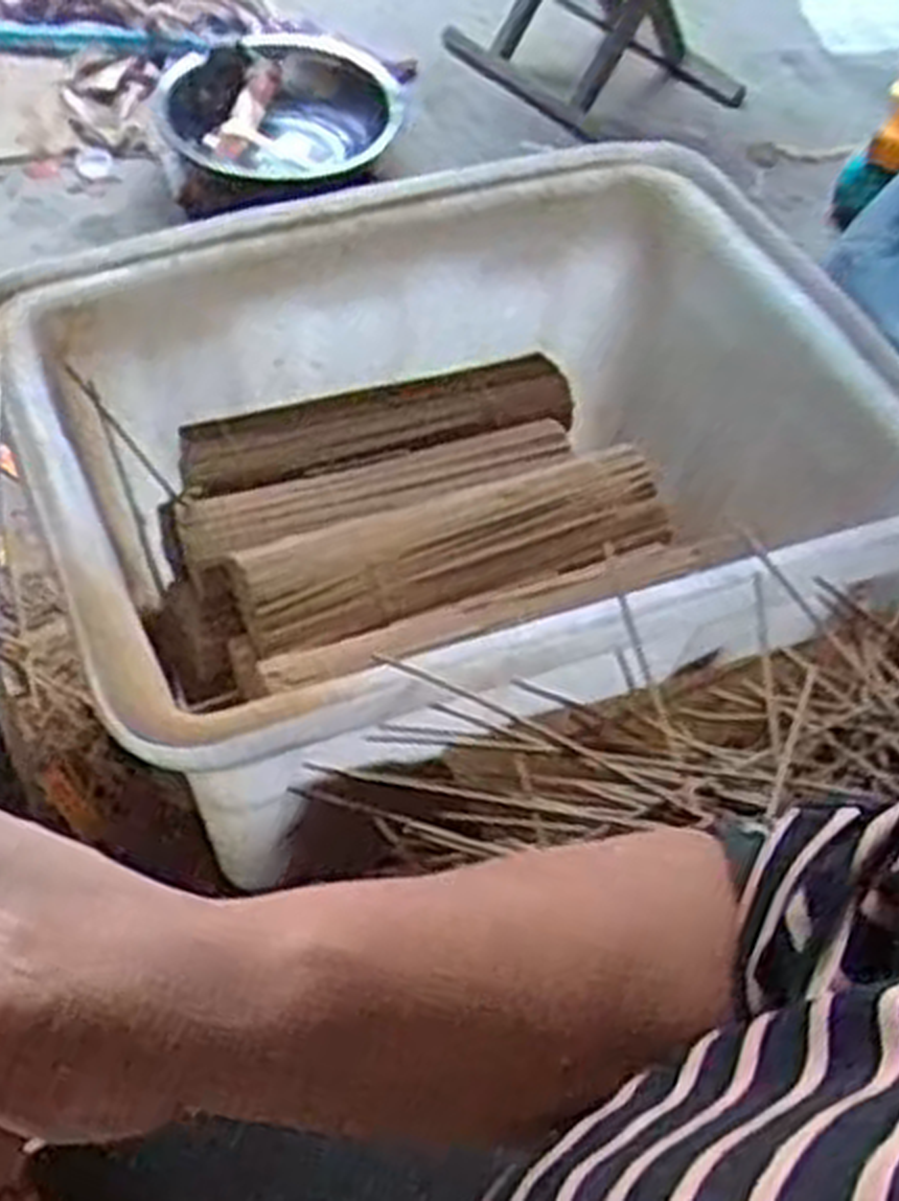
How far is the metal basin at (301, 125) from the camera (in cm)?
162.6
